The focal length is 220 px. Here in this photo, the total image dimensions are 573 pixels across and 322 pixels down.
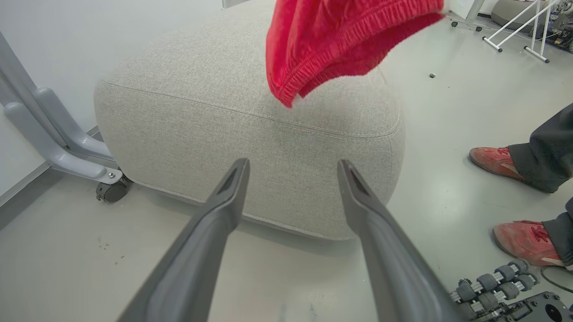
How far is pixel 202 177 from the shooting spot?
38.0cm

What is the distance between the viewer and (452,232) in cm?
55.8

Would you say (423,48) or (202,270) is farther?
(423,48)

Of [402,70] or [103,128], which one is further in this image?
[402,70]

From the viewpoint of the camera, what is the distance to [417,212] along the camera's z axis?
0.595m

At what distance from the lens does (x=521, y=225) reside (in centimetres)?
51.5

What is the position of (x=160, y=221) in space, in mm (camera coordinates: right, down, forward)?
(-300, 145, 525)

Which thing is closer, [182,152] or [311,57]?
[311,57]

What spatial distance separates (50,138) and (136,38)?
0.401 meters

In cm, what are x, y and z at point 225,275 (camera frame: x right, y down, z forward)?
(-12.6, 23.6, 45.9)

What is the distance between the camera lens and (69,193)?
555 millimetres

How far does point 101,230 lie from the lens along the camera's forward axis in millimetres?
497

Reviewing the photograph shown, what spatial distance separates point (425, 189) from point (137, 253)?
2.512ft

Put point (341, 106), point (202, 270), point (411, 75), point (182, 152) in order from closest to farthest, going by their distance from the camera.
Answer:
point (202, 270) → point (341, 106) → point (182, 152) → point (411, 75)

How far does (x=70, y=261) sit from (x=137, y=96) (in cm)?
39.8

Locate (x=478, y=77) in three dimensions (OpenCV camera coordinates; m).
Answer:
(1.177, -0.511, 1.289)

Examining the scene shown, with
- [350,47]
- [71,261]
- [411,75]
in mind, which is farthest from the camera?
[411,75]

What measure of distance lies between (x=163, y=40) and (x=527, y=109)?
1.610m

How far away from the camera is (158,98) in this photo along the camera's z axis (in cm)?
33.1

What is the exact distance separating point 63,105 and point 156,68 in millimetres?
401

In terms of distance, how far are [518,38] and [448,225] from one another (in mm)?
3019

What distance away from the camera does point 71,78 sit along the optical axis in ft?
1.757

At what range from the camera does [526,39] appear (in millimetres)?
2153
